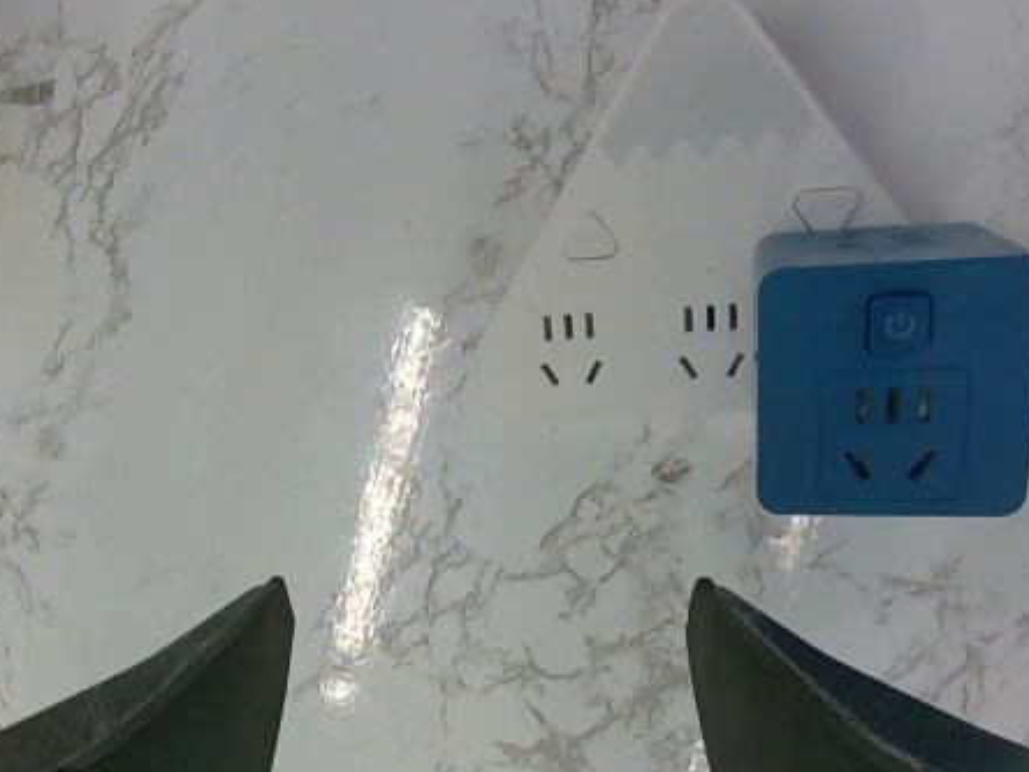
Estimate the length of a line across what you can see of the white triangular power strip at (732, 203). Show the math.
Actual size ≈ 10.4 cm
Opposite edges: (609, 413), (803, 83)
Size in the image = √((803 − 609)² + (413 − 83)²) = 383 px
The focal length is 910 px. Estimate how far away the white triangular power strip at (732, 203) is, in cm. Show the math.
Distance = focal length × actual size / size in the image = 910 × 10.4 / 383 = 24.7 cm
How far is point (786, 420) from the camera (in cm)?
20.8
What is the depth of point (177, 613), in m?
0.358
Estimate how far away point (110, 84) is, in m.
0.335
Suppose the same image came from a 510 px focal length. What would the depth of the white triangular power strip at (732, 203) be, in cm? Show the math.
Distance = focal length × actual size / size in the image = 510 × 10.4 / 383 = 13.8 cm
